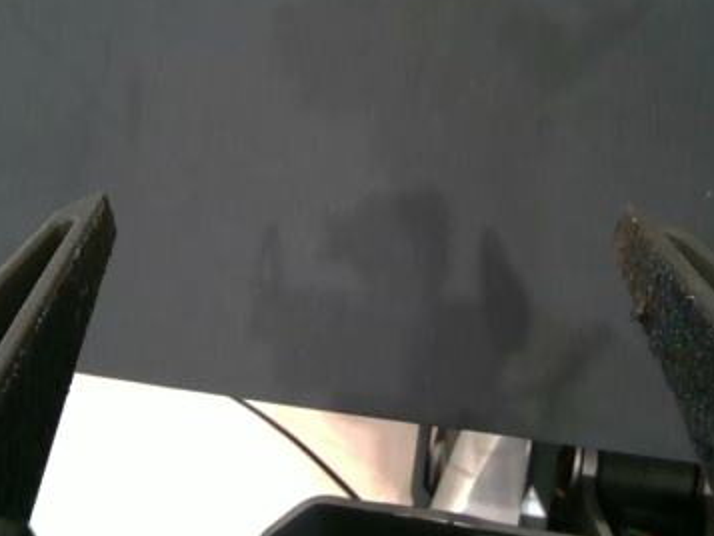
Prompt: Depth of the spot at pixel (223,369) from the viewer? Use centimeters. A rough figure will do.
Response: 34

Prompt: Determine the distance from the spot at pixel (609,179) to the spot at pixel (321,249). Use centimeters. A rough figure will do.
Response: 14

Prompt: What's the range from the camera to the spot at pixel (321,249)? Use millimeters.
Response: 323

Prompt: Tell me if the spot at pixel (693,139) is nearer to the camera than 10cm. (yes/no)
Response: no

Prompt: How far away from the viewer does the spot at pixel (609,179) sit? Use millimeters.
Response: 308

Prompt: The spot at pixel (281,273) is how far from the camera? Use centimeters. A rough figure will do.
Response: 33

